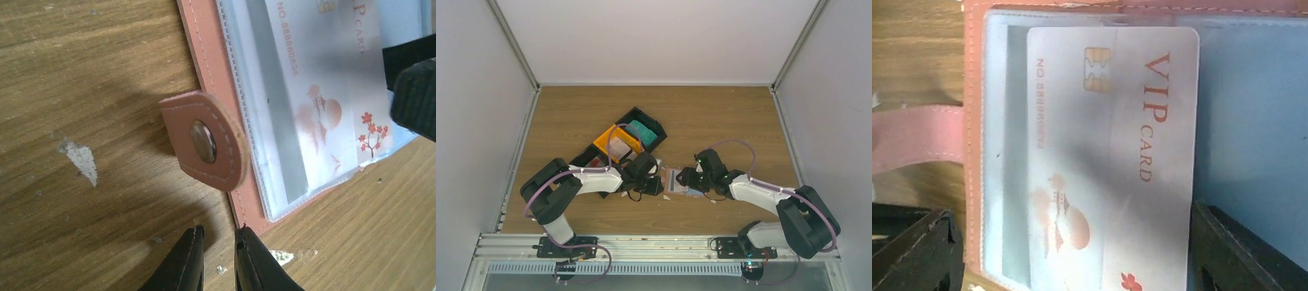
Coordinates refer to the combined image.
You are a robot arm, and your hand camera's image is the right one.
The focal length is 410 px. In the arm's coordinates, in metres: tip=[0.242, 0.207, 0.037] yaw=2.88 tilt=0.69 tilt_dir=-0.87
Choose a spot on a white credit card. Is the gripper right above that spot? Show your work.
White credit card: pixel (1114, 151)
Going straight down, the gripper lands at: (1103, 212)
Gap right in the image ~ 0.004 m
Gap up in the image ~ 0.018 m
Image right, in the arm's axes = (cos(yaw), sin(yaw)) = (cos(2.88), sin(2.88)) = (-0.966, 0.259)
Image up, in the arm's axes = (-sin(yaw), cos(yaw)) = (-0.259, -0.966)
Move = gap right * image right + gap up * image up = 0.004 * (-0.966, 0.259) + 0.018 * (-0.259, -0.966) = (-0.009, -0.016) m
Target = tip + move = (0.242, 0.207) + (-0.009, -0.016) = (0.233, 0.191) m
Distance to move = sqrt((-0.009)**2 + (-0.016)**2) = 0.018 m
Lined up (within 0.02 m)? 0.018 < 0.02, so yes
